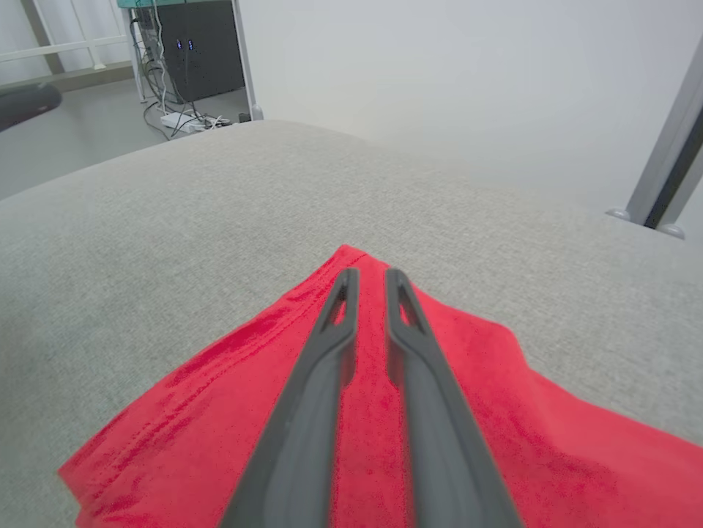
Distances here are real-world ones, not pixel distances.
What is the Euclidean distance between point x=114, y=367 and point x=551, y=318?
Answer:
Straight line: 249mm.
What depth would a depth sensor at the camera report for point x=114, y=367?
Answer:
Approximately 201mm.
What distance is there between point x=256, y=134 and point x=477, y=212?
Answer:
approx 339mm
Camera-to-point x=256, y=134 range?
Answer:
Close to 510mm.
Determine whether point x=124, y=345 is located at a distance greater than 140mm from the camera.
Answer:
yes
